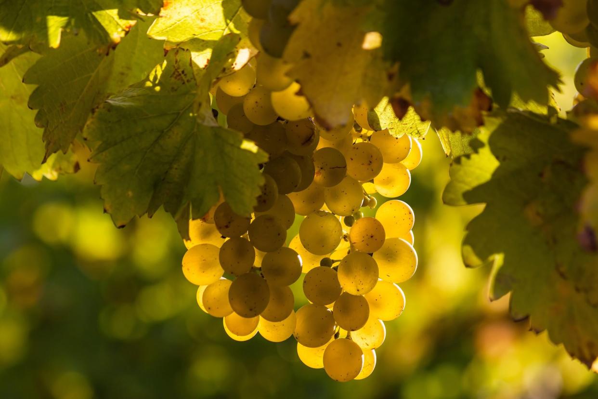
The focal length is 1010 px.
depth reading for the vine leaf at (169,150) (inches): 13.1
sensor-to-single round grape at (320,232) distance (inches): 13.8
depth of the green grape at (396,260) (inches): 14.2
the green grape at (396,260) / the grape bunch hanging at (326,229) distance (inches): 1.2
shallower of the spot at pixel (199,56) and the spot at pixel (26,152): spot at pixel (199,56)
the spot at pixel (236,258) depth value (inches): 13.5
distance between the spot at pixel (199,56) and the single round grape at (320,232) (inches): 2.9
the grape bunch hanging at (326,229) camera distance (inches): 13.9
